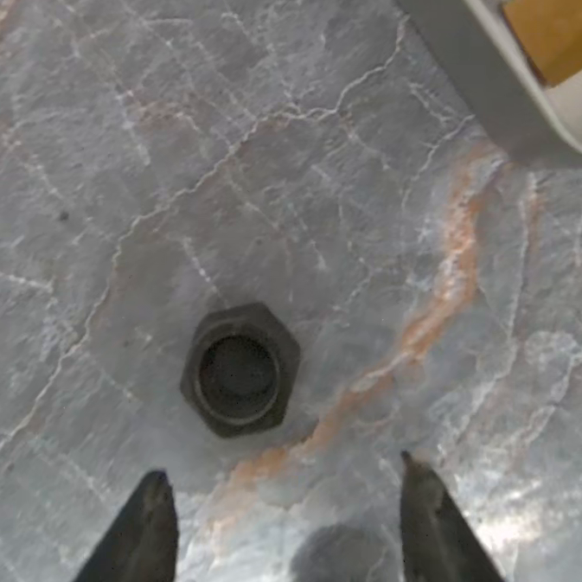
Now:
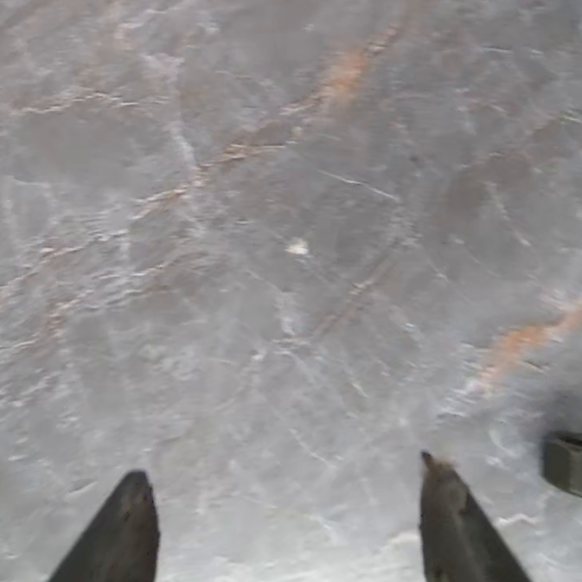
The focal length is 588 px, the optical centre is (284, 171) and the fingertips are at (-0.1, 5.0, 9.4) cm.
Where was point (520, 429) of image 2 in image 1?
out of view
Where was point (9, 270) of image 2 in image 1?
out of view
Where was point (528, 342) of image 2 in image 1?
[267, 474]
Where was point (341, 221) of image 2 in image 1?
out of view
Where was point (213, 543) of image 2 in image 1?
out of view
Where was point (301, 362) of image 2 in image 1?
out of view
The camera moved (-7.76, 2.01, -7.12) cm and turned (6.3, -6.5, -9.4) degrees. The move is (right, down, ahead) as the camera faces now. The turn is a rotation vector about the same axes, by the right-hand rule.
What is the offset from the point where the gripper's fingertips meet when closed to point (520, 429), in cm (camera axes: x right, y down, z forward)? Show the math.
Same point in image 1: out of view, so can't triangulate
Depth ≈ 18.2 cm
Right of the camera ≈ 7.3 cm
Down from the camera ≈ 7.5 cm
Offset = (right, down, depth) - fingertips = (7.3, 7.5, 18.2) - (-0.1, 5.0, 9.4) = (7.4, 2.5, 8.8) cm
Between the fingers? no
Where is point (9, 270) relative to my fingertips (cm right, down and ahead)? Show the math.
Same point in image 1: out of view, so can't triangulate
Depth ≈ 21.3 cm
Right of the camera ≈ -10.0 cm
Down from the camera ≈ 3.4 cm
Offset = (right, down, depth) - fingertips = (-10.0, 3.4, 21.3) - (-0.1, 5.0, 9.4) = (-9.9, -1.6, 11.9) cm
Between the fingers? no
